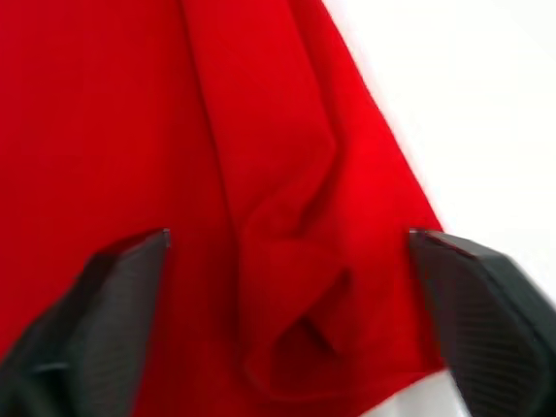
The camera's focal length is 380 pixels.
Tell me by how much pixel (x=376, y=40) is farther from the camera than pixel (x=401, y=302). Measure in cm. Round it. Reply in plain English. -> Roughly 3 centimeters.
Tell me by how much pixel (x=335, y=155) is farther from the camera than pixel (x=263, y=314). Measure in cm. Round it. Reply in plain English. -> Roughly 2 centimeters.
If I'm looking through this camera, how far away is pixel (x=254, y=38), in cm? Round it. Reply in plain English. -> Depth: 12 centimeters.
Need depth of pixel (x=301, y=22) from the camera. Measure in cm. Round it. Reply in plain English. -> Approximately 13 centimeters.
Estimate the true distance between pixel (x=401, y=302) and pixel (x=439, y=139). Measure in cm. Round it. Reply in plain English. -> I'd say 5 centimeters.
